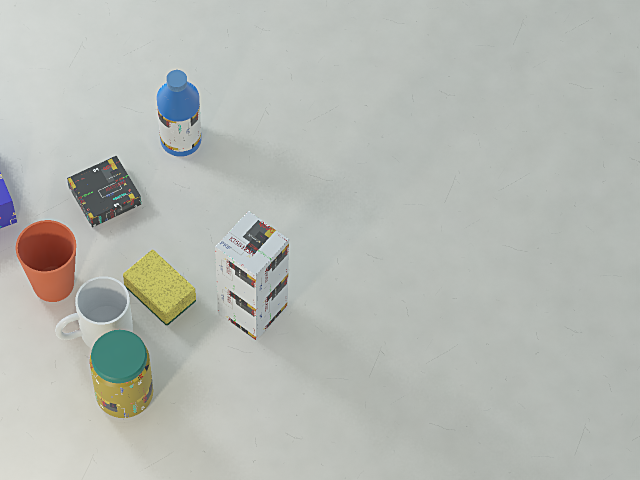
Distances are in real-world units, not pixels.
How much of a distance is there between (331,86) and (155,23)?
299mm

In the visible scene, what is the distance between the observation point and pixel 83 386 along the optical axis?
2818 mm

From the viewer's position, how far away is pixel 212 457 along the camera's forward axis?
277.1 centimetres

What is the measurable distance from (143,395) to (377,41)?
2.364 ft

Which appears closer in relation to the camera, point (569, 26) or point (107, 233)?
point (107, 233)

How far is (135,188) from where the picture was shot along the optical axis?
115.85 inches

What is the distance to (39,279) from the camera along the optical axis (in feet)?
9.183

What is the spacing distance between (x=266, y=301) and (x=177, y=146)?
32.6 cm

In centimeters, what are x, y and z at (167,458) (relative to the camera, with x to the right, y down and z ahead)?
(-21.3, 30.5, 276.9)

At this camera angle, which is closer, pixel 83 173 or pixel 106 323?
pixel 106 323

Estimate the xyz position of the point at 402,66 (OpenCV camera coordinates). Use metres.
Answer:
(0.129, -0.271, 3.092)

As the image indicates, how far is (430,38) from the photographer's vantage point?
122.79 inches

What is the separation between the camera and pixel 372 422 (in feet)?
9.196

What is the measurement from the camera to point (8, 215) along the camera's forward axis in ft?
9.561

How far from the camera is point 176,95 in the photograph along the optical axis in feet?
9.460

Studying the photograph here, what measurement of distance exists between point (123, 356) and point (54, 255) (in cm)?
25.6
